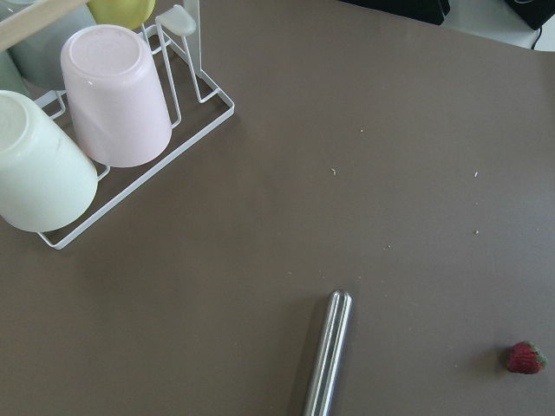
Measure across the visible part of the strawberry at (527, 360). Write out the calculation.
Physical size ≈ 3.1 cm
Opposite edges: (525, 373), (530, 343)
Size in the image = √((530 - 525)² + (373 - 343)²) = 30 px
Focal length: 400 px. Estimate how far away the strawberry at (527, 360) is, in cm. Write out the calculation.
Distance from the camera = focal length × physical size / size in the image = 400 × 3.1 / 30 = 41.3 cm
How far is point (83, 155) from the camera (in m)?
0.299
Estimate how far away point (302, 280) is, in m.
0.414
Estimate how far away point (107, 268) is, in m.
0.389
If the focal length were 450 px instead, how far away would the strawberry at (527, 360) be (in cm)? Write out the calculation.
Distance from the camera = focal length × physical size / size in the image = 450 × 3.1 / 30 = 46.5 cm
